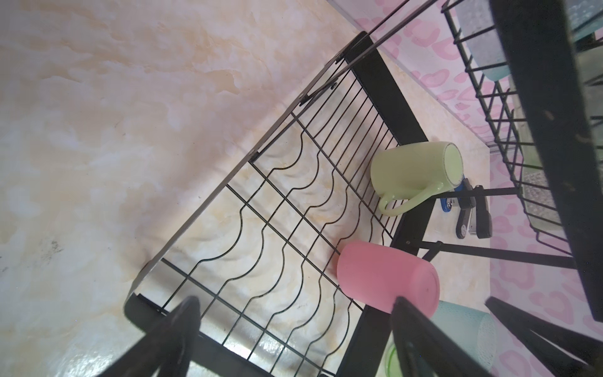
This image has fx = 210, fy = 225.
Query: Next, the distance between the surface at (138, 24) and the surface at (88, 155).
Result: 13.9 centimeters.
Query: Depth estimate for the surface at (88, 155), please.
Result: 19.5 centimeters.
Query: Tell me the depth offset from the surface at (114, 51) to the surface at (275, 340).
Result: 5.9 centimeters.
Query: Please verify whether the lens is less than 10 centimeters from the surface at (138, 24).
Result: No.
